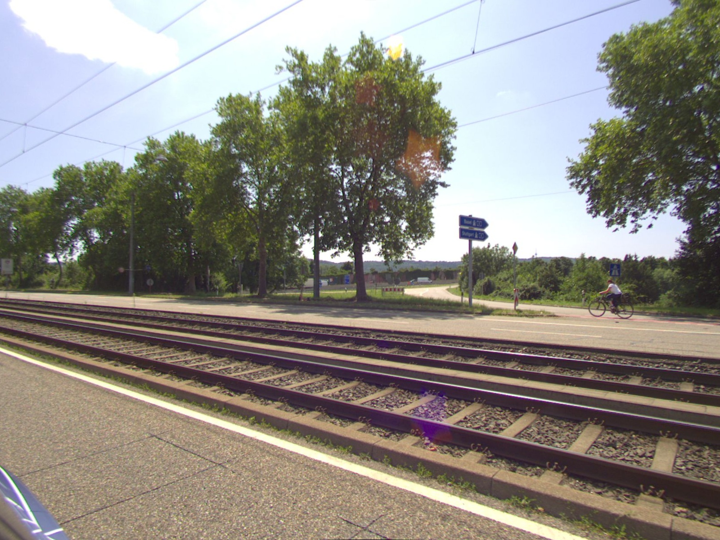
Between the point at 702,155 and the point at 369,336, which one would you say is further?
the point at 702,155

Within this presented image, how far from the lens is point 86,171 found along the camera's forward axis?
66487 mm

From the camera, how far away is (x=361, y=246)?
3127 centimetres

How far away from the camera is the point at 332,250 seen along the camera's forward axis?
93.8 feet

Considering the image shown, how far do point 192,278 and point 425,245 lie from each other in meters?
30.2

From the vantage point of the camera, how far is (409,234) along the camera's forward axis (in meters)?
33.3

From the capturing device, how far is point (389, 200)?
95.5 feet

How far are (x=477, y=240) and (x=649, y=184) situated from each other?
43.8 feet

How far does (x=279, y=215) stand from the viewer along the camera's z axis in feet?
109

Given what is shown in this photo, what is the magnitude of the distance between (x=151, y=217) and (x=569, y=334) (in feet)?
155

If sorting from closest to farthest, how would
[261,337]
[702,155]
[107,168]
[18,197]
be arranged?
[261,337], [702,155], [107,168], [18,197]

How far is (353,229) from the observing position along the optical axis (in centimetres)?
2772

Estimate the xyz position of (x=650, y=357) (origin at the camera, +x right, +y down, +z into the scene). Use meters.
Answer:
(5.13, 1.51, 7.77)

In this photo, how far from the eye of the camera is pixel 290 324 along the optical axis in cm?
1613

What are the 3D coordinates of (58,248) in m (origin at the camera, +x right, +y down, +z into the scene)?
(-41.87, -2.87, 63.86)

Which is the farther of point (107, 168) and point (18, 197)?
point (18, 197)

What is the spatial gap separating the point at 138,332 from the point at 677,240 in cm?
2940

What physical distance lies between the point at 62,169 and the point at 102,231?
1674 centimetres

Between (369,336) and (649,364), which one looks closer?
(649,364)

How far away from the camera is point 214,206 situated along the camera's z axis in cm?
3995

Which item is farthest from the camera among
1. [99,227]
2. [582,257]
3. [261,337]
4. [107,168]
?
[107,168]

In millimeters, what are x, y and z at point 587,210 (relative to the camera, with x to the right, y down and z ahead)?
(14023, -3533, 27275)

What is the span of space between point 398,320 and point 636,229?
1969 centimetres
